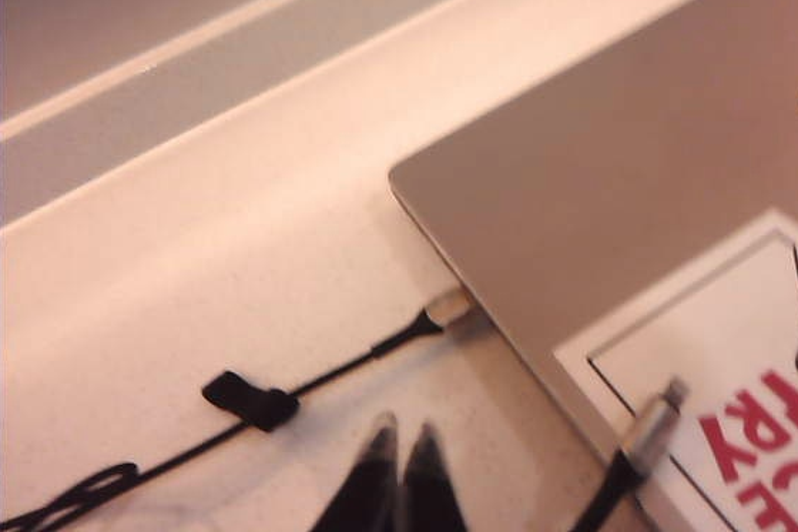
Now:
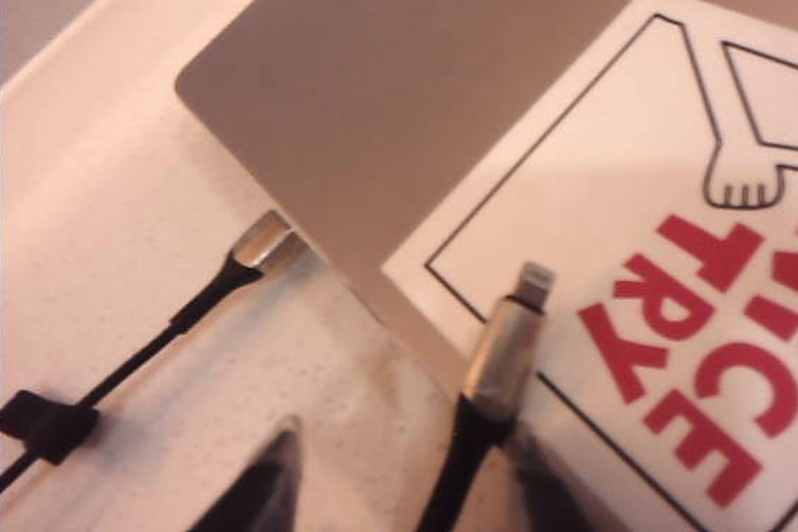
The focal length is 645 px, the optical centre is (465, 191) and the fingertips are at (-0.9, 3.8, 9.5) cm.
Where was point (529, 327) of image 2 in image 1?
[669, 420]
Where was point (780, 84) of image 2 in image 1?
out of view
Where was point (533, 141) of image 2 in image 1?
[676, 295]
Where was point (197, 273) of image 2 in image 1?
[377, 316]
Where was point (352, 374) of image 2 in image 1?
[501, 422]
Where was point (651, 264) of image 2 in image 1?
[753, 399]
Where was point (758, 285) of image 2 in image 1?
out of view
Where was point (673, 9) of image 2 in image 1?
[789, 229]
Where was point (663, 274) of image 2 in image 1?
[760, 407]
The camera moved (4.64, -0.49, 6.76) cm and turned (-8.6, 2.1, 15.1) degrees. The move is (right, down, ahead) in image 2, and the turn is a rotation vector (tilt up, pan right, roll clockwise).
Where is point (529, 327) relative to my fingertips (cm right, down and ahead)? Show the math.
Match in image 1: (669, 420)
Lens distortion: small
With the camera's turn undone = (669, 420) rotated by (8.6, -2.1, -15.1) degrees = (675, 261)
Disparity in x = 675 - 529 = 146 px
Pixels from centre = 675 - 465 = 210 px
Depth = (focal length * move right - pixels from centre * move ahead) / disparity = (645 * 4.64 - 210 * 6.76) / 146 = (2992.8 - 1419.6) / 146 = 1573.2 / 146 = 10.8 cm
Right of the camera = (x - centre x) * depth / focal length = (529 - 465) * 10.8 / 645 = 1.1 cm
Down from the camera = (y - centre y) * depth / focal length = (327 - 191) * 10.8 / 645 = 2.3 cm
From the fingertips = (right, down, depth) - fingertips = (1.1, 2.3, 10.8) - (-0.9, 3.8, 9.5) = (2.0, -1.5, 1.3) cm
Is that point where the fingertips would close? no
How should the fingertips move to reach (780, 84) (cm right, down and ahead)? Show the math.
Match in image 1: out of view, so can't triangulate
Depth by eye ~ 12.3 cm
Right of the camera = (x - centre x) * depth / focal length = (780 - 465) * 12.3 / 645 = 6.0 cm
Down from the camera = (y - centre y) * depth / focal length = (84 - 191) * 12.3 / 645 = -2.0 cm
From the fingertips = (right, down, depth) - fingertips = (6.0, -2.0, 12.3) - (-0.9, 3.8, 9.5) = (6.9, -5.8, 2.8) cm
Is that point where the fingertips would close? no
